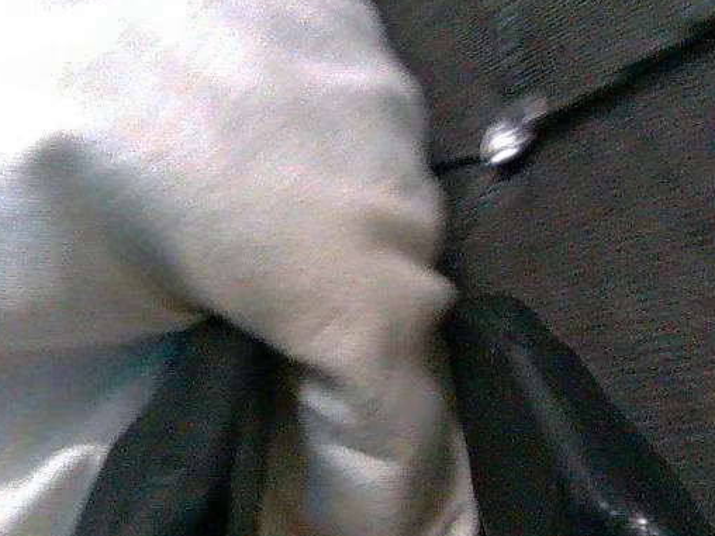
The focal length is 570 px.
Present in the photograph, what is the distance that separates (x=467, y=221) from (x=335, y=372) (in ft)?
0.199

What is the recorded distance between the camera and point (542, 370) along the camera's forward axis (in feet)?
0.245

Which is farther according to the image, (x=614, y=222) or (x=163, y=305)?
(x=614, y=222)

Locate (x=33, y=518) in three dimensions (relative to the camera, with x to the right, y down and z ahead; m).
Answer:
(-0.043, 0.033, 0.073)

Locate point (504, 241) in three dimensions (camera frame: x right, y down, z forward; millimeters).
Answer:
(29, -5, 114)

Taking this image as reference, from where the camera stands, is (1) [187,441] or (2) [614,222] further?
(2) [614,222]

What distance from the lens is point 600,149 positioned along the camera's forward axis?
0.330ft

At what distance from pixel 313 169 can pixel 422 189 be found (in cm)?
2.6

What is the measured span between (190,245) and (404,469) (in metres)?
0.043

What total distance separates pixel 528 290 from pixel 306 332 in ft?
0.162

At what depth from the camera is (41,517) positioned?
7.3 cm

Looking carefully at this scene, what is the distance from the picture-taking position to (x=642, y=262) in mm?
91

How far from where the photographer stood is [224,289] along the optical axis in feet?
0.236

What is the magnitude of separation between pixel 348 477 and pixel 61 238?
0.050 meters

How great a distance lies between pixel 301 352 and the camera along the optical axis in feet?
0.244

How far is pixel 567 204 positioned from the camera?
0.104m

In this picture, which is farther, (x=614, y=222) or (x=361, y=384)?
(x=614, y=222)

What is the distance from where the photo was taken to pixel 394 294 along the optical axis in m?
0.079

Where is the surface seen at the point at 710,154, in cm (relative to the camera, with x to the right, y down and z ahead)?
(5.1, -1.6, 8.6)

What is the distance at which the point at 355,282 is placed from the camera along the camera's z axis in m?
0.075

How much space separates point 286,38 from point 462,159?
5.3cm
